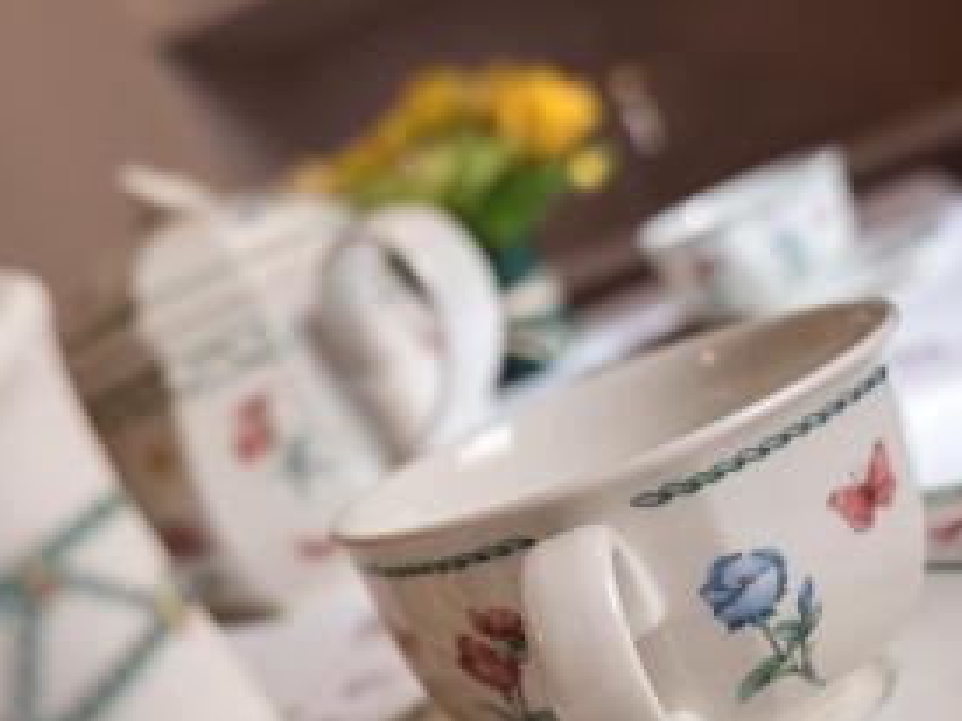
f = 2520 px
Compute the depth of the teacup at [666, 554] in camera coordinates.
about 417 mm
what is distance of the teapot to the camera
about 726 mm
